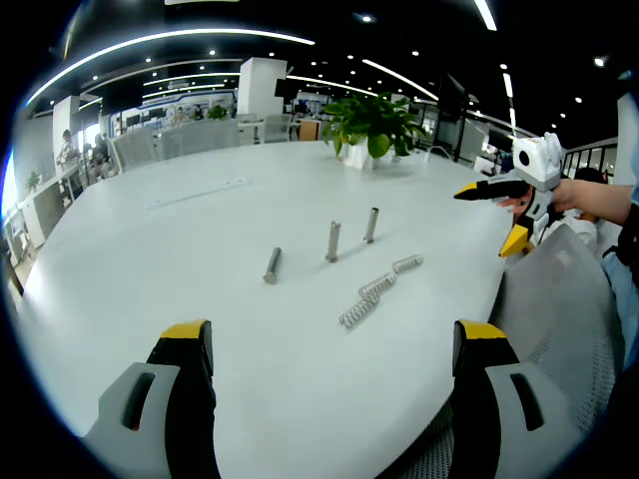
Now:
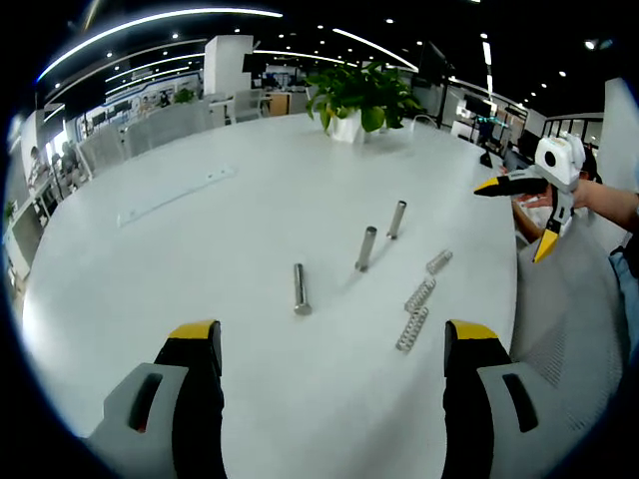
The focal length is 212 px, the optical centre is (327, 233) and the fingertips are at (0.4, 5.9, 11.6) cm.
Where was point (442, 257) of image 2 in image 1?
[412, 260]
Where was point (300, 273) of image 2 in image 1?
[277, 254]
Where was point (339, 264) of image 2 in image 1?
[315, 255]
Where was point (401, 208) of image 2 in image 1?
[374, 213]
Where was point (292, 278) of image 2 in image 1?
[271, 258]
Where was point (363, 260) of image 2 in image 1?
[332, 253]
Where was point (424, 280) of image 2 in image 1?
[385, 275]
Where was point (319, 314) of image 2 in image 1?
[282, 285]
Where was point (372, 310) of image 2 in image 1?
[329, 290]
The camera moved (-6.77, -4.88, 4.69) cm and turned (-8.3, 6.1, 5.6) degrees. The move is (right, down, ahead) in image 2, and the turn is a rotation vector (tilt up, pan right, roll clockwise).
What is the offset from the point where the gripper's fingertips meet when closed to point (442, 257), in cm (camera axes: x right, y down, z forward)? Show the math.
Match in image 1: (412, 260)
Lens distortion: too large to triangulate
Estimated depth ≈ 26.3 cm
Right of the camera ≈ 16.0 cm
Down from the camera ≈ 3.5 cm
Offset = (right, down, depth) - fingertips = (16.0, 3.5, 26.3) - (0.4, 5.9, 11.6) = (15.6, -2.4, 14.7) cm
Would the fingertips close on that exact spot? no
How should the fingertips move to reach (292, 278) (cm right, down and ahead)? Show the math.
Match in image 1: (271, 258)
Lens distortion: small
Corrected for the turn = (271, 258) rotated by (8.3, -6.1, -5.6) degrees = (248, 234)
Shift in x = 248 - 292 = -44 px
Pixels from centre = 248 - 327 = -79 px
Depth = (focal length * move right - pixels from centre * move ahead) / shift = (212 * (-6.77) - (-79) * 4.69) / (-44) = (-1435.24 - (-370.51)) / (-44) = -1064.73 / (-44) = 24.2 cm
Right of the camera ≈ -4.1 cm
Down from the camera ≈ 5.3 cm
Offset = (right, down, depth) - fingertips = (-4.1, 5.3, 24.2) - (0.4, 5.9, 11.6) = (-4.5, -0.6, 12.6) cm
Would the fingertips close on that exact spot? no
